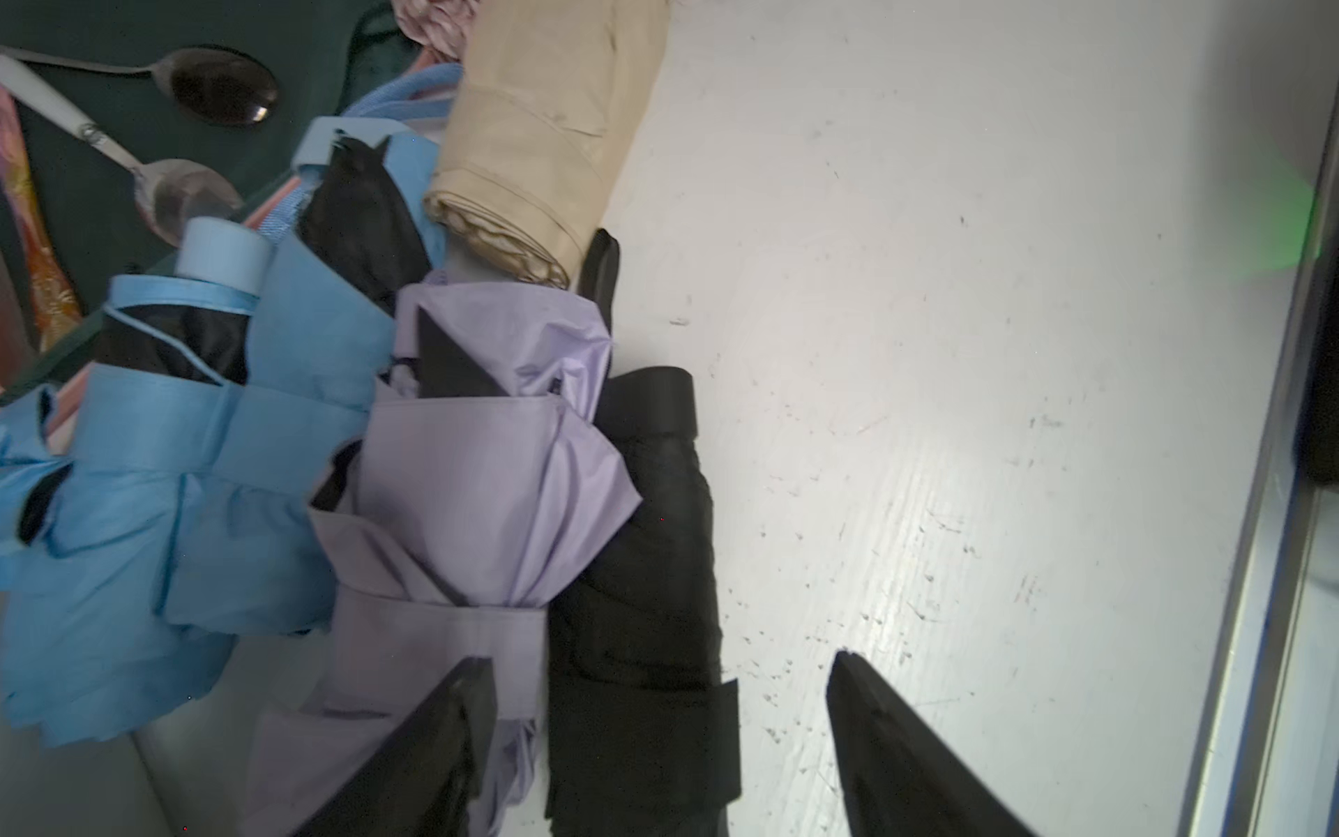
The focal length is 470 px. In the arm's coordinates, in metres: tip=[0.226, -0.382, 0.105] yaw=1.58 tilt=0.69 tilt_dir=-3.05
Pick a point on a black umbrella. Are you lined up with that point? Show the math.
Black umbrella: at (638, 579)
Where the gripper would land if lowered straight down: (672, 625)
Error right in the image: about -0.011 m
Error up in the image: about 0.012 m
Image right, in the arm's axes = (cos(yaw), sin(yaw)) = (cos(1.58), sin(1.58)) = (-0.009, 1.000)
Image up, in the arm's axes = (-sin(yaw), cos(yaw)) = (-1.000, -0.009)
Move = error right * image right + error up * image up = -0.011 * (-0.009, 1.000) + 0.012 * (-1.000, -0.009) = (-0.012, -0.011) m
Goal = tip + move = (0.226, -0.382) + (-0.012, -0.011) = (0.214, -0.393) m
Distance to move = sqrt((-0.012)^2 + (-0.011)^2) = 0.016 m
Lined up (within 0.02 m)? 0.016 < 0.02, so yes
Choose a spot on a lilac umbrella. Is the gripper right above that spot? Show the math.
Lilac umbrella: at (478, 463)
Where the gripper would land if lowered straight down: (672, 625)
Error right in the image: about -0.057 m
Error up in the image: about 0.044 m
Image right, in the arm's axes = (cos(yaw), sin(yaw)) = (cos(1.58), sin(1.58)) = (-0.009, 1.000)
Image up, in the arm's axes = (-sin(yaw), cos(yaw)) = (-1.000, -0.009)
Move = error right * image right + error up * image up = -0.057 * (-0.009, 1.000) + 0.044 * (-1.000, -0.009) = (-0.043, -0.057) m
Goal = tip + move = (0.226, -0.382) + (-0.043, -0.057) = (0.183, -0.439) m
Distance to move = sqrt((-0.043)^2 + (-0.057)^2) = 0.071 m
Lined up (within 0.02 m)? 0.071 >= 0.02, so no
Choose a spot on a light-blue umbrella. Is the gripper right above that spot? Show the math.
Light-blue umbrella: at (144, 506)
Where the gripper would land if lowered straight down: (672, 625)
Error right in the image: about -0.176 m
Error up in the image: about 0.033 m
Image right, in the arm's axes = (cos(yaw), sin(yaw)) = (cos(1.58), sin(1.58)) = (-0.009, 1.000)
Image up, in the arm's axes = (-sin(yaw), cos(yaw)) = (-1.000, -0.009)
Move = error right * image right + error up * image up = -0.176 * (-0.009, 1.000) + 0.033 * (-1.000, -0.009) = (-0.031, -0.176) m
Goal = tip + move = (0.226, -0.382) + (-0.031, -0.176) = (0.195, -0.558) m
Distance to move = sqrt((-0.031)^2 + (-0.176)^2) = 0.179 m
Lined up (within 0.02 m)? 0.179 >= 0.02, so no
